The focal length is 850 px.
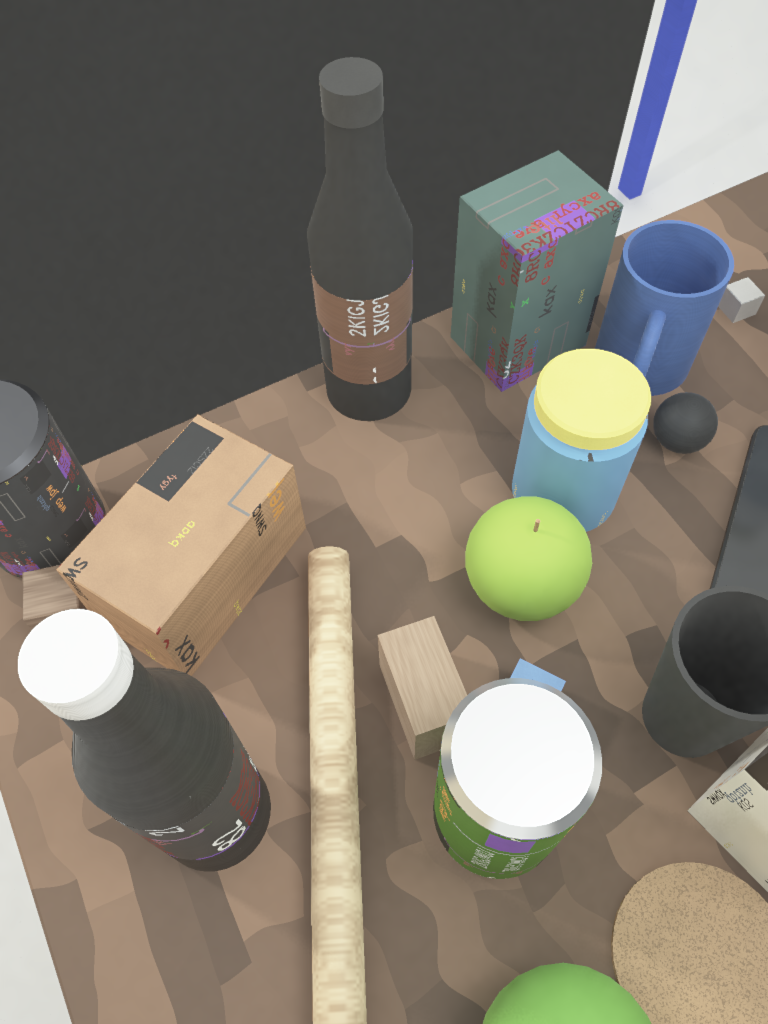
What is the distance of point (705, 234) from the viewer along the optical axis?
540 mm

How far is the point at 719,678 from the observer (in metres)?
0.467

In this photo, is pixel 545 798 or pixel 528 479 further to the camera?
pixel 528 479

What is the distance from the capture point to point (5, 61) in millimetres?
668

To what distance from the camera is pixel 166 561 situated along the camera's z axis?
1.479 ft

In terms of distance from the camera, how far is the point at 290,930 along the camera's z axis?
42.7 centimetres

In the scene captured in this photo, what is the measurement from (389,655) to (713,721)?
0.526 feet

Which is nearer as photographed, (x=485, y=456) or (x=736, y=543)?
(x=736, y=543)

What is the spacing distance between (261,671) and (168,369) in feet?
1.998

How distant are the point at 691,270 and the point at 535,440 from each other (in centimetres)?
19.2

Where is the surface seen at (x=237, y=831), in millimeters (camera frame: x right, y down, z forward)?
(-69, 150, 401)

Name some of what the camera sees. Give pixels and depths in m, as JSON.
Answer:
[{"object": "block", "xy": [420, 682], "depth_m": 0.442}, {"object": "mug", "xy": [661, 312], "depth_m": 0.522}]

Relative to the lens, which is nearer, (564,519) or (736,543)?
(564,519)

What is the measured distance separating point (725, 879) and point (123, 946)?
30.4 centimetres

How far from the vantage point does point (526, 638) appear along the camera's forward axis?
50.3 centimetres

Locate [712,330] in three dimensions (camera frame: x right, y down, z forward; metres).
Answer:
(0.239, -0.132, 0.621)

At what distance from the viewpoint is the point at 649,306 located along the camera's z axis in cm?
52.5

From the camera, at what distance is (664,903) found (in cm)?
42.6
